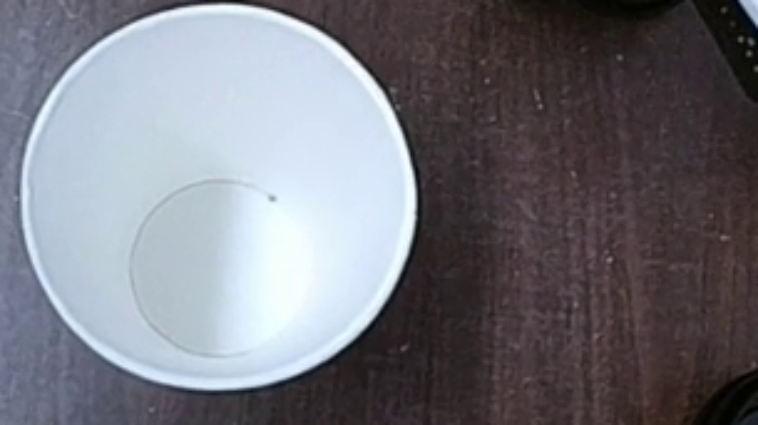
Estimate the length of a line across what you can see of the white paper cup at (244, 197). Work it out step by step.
Real size ~ 8.7 cm
Endpoints: (23, 197), (416, 197)
Apparent size = 416 - 23 = 393 px
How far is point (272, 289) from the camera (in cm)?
28.9
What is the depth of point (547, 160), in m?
0.306
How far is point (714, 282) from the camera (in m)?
0.309
